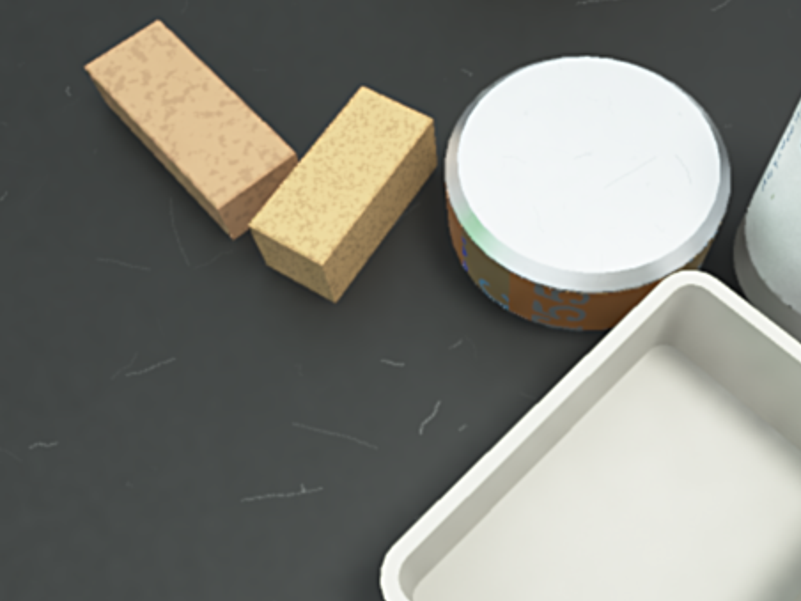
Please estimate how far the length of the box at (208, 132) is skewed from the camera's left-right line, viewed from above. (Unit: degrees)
49 degrees
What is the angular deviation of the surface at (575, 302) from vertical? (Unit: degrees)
0 degrees
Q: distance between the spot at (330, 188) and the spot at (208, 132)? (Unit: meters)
0.052 m
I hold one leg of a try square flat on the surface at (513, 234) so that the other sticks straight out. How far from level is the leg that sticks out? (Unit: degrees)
89 degrees
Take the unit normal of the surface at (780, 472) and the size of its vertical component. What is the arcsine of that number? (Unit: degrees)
90 degrees
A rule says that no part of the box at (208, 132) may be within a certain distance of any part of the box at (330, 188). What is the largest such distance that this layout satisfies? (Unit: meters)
0.007 m
